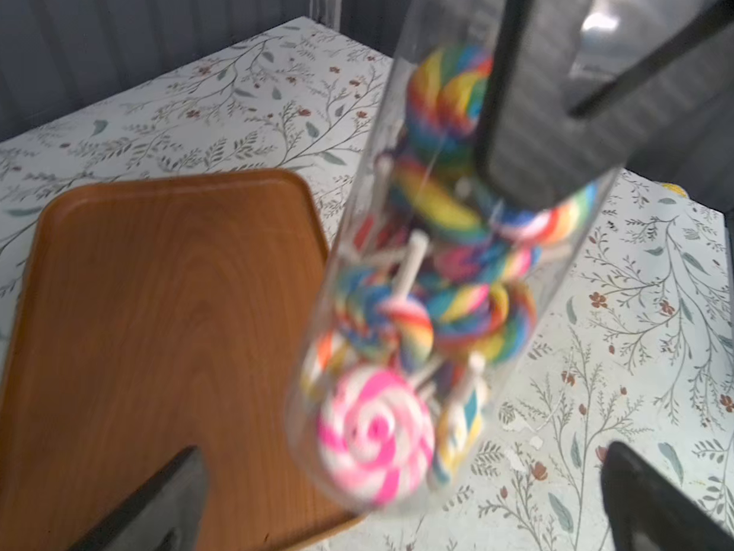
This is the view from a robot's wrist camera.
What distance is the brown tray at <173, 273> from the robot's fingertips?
Approx. 0.295 m.
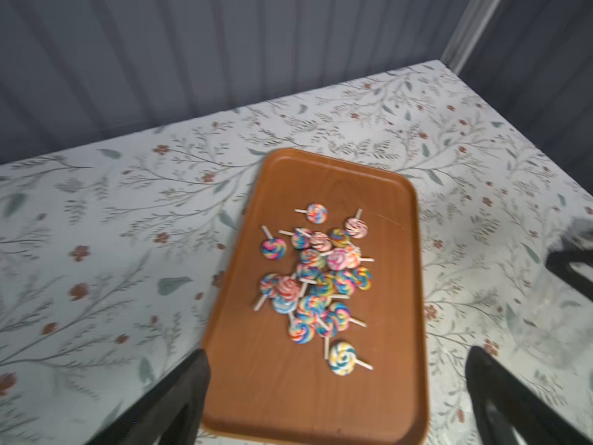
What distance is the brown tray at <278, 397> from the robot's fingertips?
Approx. 0.184 m.
